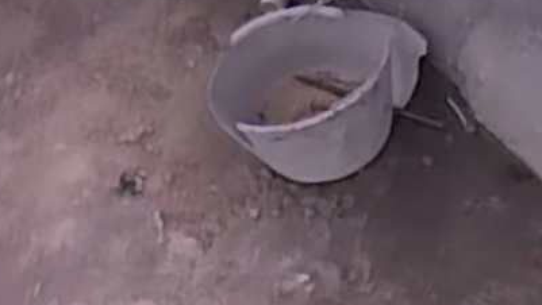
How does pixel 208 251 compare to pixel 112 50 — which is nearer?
pixel 208 251

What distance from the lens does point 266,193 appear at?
1.542 meters

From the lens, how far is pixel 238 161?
5.161 ft

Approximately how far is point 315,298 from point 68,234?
389mm

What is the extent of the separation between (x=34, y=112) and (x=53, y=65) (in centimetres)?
9.1

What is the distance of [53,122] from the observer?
5.437ft

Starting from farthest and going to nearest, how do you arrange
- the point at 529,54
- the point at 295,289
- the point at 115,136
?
the point at 115,136 → the point at 295,289 → the point at 529,54

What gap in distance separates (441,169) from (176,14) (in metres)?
0.510

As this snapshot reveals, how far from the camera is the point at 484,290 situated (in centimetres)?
143.6

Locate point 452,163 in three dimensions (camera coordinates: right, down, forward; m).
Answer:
(0.268, 0.017, 1.521)

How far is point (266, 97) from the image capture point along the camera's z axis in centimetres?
157.5

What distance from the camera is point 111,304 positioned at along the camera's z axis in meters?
1.507

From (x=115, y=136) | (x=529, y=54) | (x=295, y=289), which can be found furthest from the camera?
(x=115, y=136)

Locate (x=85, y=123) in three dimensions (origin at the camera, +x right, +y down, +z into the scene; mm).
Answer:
(-292, -46, 1648)

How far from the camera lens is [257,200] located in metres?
1.540

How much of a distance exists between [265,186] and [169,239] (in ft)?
0.526

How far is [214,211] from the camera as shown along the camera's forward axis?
154.5 centimetres

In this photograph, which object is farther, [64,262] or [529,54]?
[64,262]

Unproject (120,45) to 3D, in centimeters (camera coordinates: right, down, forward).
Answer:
(-24.6, -17.7, 170.1)

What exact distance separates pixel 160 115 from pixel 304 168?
295 millimetres

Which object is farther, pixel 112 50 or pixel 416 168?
pixel 112 50

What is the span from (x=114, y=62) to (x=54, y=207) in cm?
26.2

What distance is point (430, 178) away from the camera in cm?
152.2
